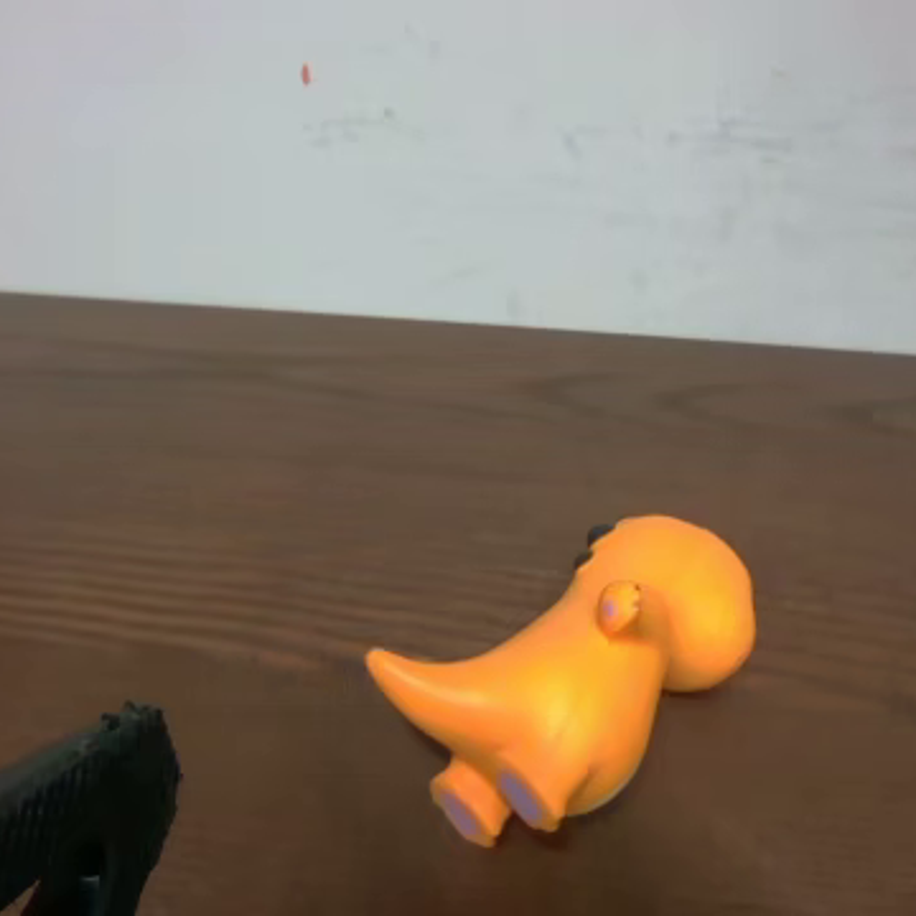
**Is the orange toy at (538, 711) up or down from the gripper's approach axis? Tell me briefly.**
Move down.

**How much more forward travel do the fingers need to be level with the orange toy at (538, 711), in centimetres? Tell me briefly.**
11.0 cm from the fingertips.

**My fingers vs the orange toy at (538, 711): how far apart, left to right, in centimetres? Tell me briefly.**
Just about 0.4 cm left.

